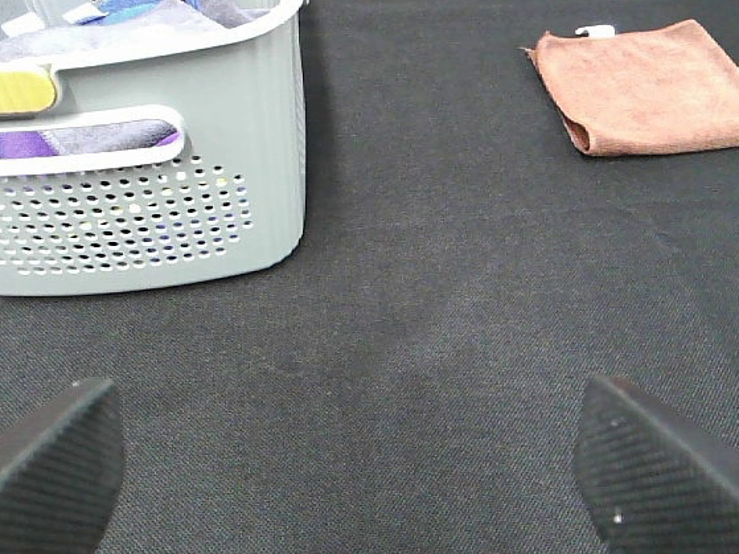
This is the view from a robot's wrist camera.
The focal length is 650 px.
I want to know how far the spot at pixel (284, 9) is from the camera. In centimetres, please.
30.4 centimetres
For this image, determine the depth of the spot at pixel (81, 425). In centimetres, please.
9.8 centimetres
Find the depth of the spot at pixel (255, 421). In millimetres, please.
372 millimetres
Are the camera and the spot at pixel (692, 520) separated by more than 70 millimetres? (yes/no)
yes
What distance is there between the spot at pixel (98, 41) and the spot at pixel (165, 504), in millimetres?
299 millimetres
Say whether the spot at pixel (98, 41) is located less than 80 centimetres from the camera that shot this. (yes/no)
yes
